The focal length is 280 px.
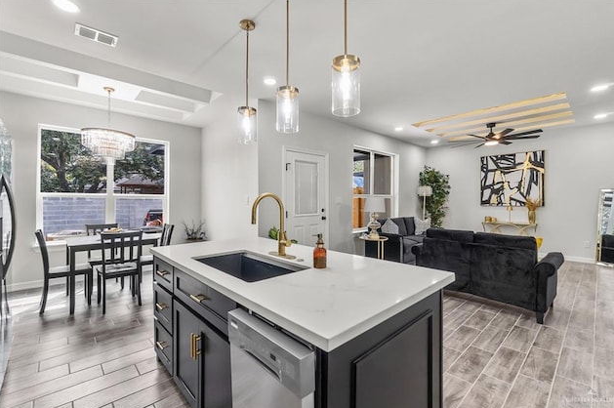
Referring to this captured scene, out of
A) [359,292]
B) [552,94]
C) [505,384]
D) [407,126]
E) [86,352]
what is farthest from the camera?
[407,126]

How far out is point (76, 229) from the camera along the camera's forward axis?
439 centimetres

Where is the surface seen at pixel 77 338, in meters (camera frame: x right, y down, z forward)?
(-2.08, 1.22, 2.57)

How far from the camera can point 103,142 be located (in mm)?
3628

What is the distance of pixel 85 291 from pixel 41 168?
1994mm

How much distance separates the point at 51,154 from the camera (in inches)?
165

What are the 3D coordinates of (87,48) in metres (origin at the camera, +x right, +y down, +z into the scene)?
(-2.07, -1.47, 2.70)

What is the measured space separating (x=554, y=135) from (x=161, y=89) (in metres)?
7.48

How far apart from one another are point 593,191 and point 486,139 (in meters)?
2.63

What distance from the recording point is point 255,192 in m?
4.09

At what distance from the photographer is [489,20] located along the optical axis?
7.53ft

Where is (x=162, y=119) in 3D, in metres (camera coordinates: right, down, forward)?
(-2.56, -1.50, 5.05)

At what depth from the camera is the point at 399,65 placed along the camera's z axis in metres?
3.07

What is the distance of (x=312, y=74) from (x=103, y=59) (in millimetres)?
2183

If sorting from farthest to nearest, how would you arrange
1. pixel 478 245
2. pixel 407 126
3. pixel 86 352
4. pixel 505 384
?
pixel 407 126, pixel 478 245, pixel 86 352, pixel 505 384

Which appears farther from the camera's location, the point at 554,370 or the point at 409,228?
the point at 409,228

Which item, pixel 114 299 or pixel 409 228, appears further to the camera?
pixel 409 228

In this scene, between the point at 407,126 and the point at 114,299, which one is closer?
the point at 114,299

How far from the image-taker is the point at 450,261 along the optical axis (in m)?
3.51

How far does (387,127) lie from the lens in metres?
5.61

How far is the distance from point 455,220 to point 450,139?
214 cm

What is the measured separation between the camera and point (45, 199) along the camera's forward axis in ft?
13.5

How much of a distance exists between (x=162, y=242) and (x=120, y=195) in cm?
168
